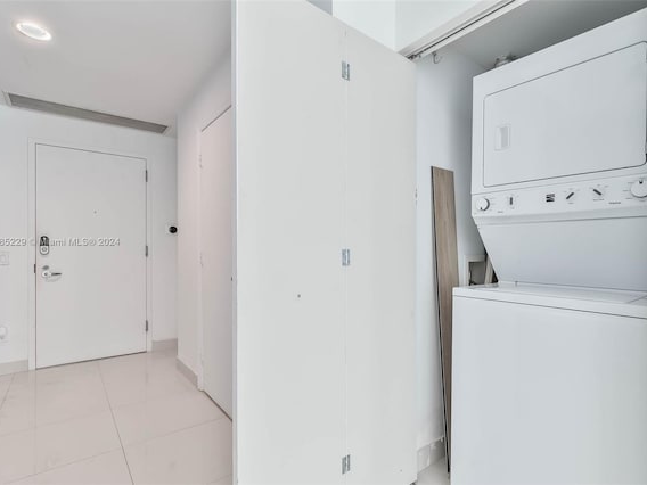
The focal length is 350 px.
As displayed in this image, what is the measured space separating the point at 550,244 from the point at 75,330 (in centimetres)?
419

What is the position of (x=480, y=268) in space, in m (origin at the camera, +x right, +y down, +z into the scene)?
(1.02, 0.17, 2.24)

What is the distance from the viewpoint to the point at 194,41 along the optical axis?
2314mm

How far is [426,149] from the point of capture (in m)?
1.96

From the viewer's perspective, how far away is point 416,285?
73.5 inches

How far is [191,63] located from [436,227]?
2096mm

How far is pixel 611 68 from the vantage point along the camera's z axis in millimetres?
1330

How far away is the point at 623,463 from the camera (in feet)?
3.75

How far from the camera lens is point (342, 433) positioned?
58.7 inches

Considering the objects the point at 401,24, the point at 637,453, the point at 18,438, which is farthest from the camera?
the point at 18,438

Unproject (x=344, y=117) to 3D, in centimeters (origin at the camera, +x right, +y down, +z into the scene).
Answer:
(9, -54, 152)

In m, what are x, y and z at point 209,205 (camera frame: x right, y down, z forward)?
(-0.90, -0.29, 2.83)

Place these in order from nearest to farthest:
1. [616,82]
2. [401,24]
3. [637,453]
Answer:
[637,453]
[616,82]
[401,24]

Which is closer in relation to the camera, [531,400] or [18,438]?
[531,400]

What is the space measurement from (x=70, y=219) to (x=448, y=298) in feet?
12.0

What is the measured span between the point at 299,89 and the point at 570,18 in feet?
4.77

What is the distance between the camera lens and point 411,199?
1.81 metres

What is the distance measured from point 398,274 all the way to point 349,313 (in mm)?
365

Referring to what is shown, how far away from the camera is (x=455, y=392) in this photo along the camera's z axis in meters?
1.69

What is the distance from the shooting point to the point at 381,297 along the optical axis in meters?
1.66

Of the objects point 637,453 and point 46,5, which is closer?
point 637,453

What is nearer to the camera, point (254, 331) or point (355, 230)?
point (254, 331)

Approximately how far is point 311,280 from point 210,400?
1.94 m
